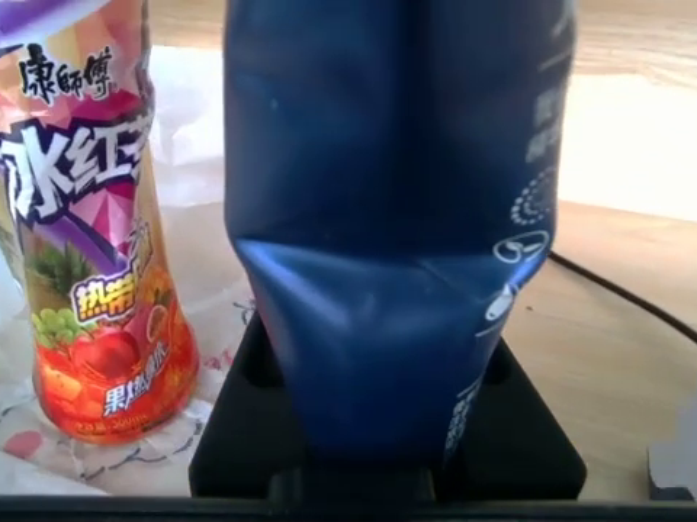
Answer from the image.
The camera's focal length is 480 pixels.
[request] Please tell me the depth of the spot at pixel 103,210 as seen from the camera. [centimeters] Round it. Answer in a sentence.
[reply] From where the picture was taken, the spot at pixel 103,210 is about 15 cm away.
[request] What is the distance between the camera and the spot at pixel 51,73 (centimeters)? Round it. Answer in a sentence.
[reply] The spot at pixel 51,73 is at a depth of 12 cm.
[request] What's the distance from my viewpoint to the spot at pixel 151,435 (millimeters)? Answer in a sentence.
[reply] The camera sees the spot at pixel 151,435 at a depth of 210 mm.
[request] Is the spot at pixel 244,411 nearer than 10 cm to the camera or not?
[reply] Yes.
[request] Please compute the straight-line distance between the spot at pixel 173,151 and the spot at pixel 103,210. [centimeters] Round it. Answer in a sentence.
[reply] The spot at pixel 173,151 and the spot at pixel 103,210 sit about 15 cm from each other.
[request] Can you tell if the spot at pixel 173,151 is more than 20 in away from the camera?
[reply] No.
